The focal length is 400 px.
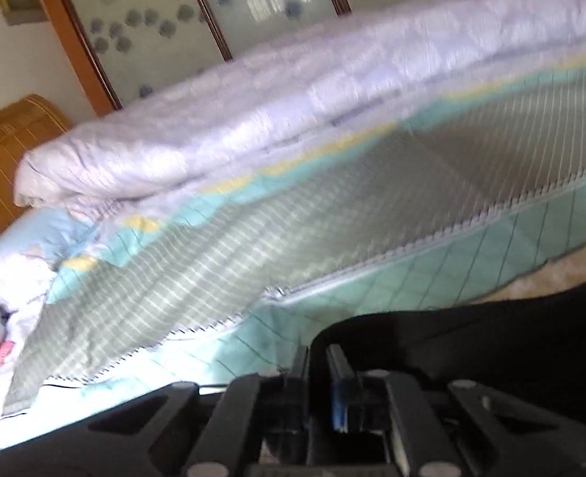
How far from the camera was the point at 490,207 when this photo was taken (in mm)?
327

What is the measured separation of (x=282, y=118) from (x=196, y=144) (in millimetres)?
185

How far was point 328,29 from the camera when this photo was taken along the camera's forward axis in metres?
1.074

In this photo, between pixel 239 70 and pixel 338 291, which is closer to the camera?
pixel 338 291

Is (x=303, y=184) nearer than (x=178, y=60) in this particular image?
Yes

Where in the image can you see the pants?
(578, 350)

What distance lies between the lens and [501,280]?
0.257 m

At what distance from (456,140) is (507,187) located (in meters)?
0.133

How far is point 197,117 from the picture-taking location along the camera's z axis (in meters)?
0.906

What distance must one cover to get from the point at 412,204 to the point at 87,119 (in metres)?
1.928

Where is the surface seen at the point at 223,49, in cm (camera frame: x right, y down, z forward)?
(-36.7, -96.5, 183.8)

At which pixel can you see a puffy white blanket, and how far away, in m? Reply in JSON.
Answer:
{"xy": [314, 75], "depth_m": 0.785}

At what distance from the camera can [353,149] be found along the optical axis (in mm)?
537

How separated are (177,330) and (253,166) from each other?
1.261 ft

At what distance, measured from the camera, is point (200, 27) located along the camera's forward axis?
5.800ft

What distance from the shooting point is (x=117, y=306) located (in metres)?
0.431

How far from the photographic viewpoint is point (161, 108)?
1.115 m

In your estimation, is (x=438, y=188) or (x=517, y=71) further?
(x=517, y=71)

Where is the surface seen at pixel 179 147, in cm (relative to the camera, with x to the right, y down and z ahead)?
(-23.8, -19.1, 79.0)
